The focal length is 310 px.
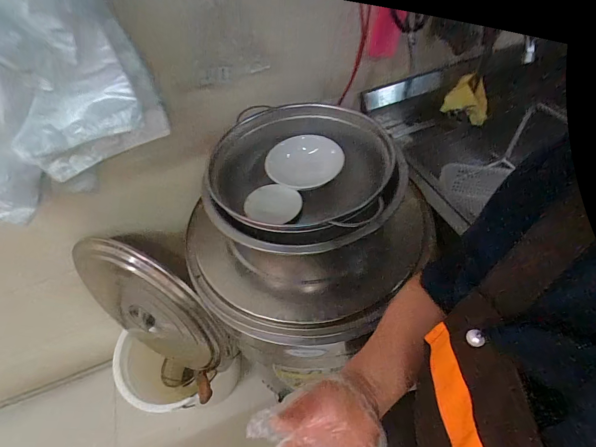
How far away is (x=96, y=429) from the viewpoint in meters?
1.196

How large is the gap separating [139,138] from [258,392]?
106.1 cm

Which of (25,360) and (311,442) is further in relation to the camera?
(25,360)

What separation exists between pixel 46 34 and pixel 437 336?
0.630 m

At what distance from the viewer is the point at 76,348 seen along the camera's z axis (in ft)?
4.091

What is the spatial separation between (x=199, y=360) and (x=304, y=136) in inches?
29.38

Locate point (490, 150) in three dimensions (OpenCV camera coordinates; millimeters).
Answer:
(620, -237, 1007)

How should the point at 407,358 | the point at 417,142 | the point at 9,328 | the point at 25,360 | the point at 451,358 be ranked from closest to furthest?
the point at 451,358 → the point at 407,358 → the point at 417,142 → the point at 9,328 → the point at 25,360

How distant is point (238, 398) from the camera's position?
1237mm

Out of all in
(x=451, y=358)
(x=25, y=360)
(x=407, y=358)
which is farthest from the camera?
(x=25, y=360)

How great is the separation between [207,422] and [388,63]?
4.508 feet

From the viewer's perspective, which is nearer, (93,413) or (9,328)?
(9,328)

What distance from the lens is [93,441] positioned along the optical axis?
118.1cm

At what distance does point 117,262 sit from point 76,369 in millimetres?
938

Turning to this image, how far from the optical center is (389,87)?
87.1 centimetres

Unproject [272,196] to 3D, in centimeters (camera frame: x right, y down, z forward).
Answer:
(-5.7, -6.1, 70.1)

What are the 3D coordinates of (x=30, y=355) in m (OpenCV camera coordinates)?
(-1.030, 0.510, 1.205)

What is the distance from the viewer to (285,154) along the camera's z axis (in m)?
0.701

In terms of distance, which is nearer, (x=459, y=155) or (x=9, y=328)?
(x=459, y=155)

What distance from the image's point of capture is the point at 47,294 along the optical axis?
1029 mm

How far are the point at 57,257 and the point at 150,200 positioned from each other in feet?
1.139

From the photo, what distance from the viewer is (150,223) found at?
100.4cm

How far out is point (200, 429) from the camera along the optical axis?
119.4cm
